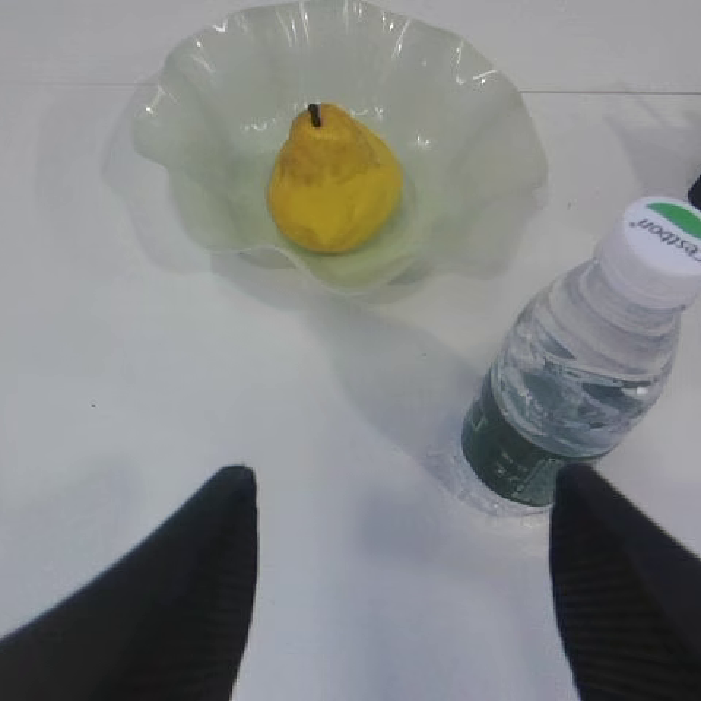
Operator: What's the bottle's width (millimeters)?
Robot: That'd be about 56 mm.
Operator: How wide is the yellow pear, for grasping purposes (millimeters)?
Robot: Around 65 mm, I'd say.
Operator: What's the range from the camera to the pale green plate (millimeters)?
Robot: Roughly 425 mm.
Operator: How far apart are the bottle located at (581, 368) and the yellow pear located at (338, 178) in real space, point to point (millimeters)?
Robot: Roughly 172 mm.
